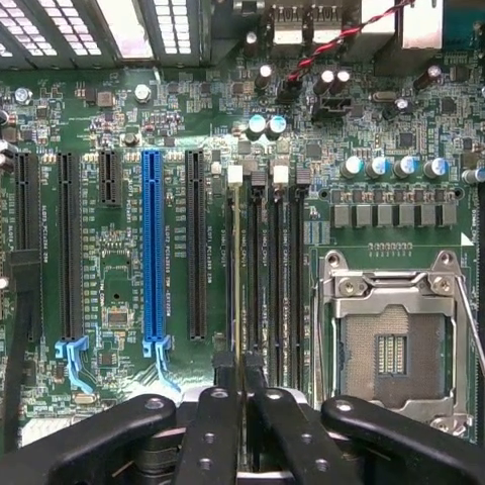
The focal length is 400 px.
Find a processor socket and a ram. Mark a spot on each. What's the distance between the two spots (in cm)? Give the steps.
Processor socket: pixel (389, 350), depth ≈ 19.4 cm
Ram: pixel (236, 273), depth ≈ 18.7 cm
Difference across the image ≈ 8.5 cm
Depth difference = 19.4 − 18.7 = 0.7 cm
Distance = √(difference across the image² + depth difference²) = √(8.5² + 0.7²) = 8.5 cm
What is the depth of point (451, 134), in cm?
19.4
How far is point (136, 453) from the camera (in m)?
0.10
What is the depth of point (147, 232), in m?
0.19
